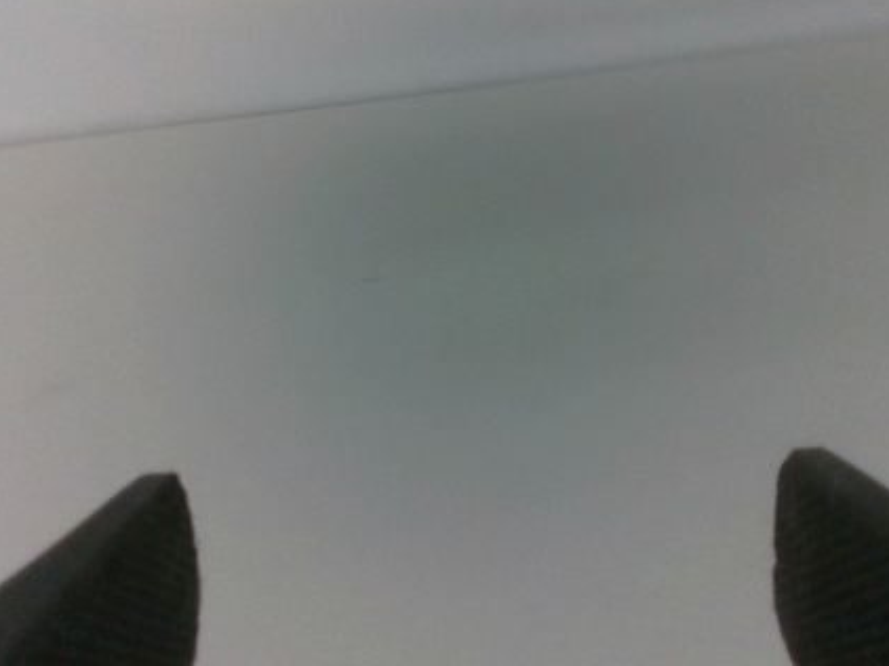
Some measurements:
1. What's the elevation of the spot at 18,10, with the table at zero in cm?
8.2
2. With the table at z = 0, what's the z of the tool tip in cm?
26.8
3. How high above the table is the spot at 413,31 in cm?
4.7
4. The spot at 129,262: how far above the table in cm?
0.0
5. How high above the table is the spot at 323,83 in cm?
1.5
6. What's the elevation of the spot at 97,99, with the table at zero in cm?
2.1
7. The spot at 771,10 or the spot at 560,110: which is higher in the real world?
spot at 771,10
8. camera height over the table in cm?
38.3
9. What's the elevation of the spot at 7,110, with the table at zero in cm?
2.1
